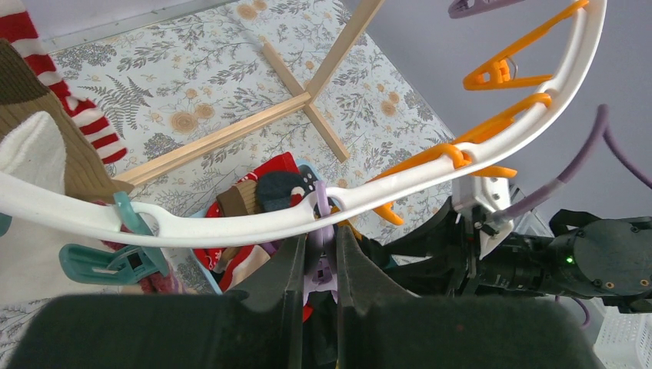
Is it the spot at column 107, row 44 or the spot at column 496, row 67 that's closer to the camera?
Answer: That would be the spot at column 496, row 67.
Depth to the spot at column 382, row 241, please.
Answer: Roughly 61.2cm from the viewpoint.
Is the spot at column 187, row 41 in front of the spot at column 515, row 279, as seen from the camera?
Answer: no
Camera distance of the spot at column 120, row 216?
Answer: Depth: 9.8cm.
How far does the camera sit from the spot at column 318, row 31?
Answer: 72.9cm.
